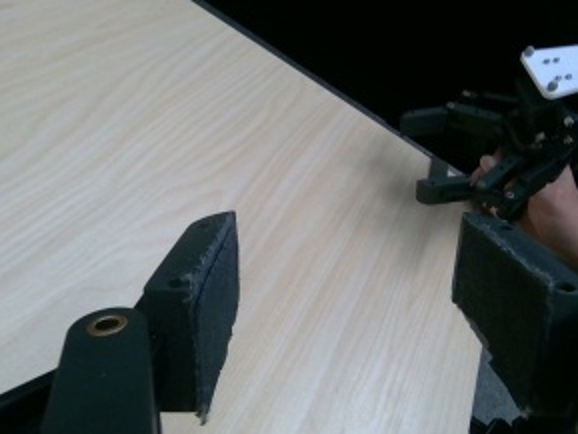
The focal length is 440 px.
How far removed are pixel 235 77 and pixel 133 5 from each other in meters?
0.133

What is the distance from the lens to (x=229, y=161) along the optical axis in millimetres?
363

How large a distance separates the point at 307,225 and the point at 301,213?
0.040 feet

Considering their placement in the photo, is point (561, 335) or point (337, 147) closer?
point (561, 335)

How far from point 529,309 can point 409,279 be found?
28.7cm

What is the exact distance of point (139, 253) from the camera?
0.925ft

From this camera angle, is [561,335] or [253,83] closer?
[561,335]

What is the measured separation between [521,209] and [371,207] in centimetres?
14.4

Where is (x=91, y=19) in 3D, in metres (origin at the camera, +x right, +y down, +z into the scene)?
(-0.186, -0.187, 0.417)

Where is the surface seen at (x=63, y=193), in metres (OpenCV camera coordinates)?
(-0.147, -0.016, 0.289)

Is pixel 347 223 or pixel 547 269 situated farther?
pixel 347 223

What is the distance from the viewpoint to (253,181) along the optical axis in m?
0.358

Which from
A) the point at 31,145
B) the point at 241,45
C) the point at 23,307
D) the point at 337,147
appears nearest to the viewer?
the point at 23,307

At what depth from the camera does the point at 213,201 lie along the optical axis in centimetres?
33.0

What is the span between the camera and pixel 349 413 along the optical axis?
26.3 cm

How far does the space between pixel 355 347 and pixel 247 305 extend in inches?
3.11

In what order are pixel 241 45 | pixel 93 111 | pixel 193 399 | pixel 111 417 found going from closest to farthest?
pixel 111 417 < pixel 193 399 < pixel 93 111 < pixel 241 45

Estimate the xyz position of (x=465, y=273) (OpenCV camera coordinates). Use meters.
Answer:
(0.039, 0.012, 0.095)

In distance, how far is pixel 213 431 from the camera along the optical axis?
0.231 meters

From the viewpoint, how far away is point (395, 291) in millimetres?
337

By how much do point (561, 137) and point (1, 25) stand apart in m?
0.459

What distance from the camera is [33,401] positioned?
0.203ft

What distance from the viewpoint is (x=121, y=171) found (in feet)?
1.043
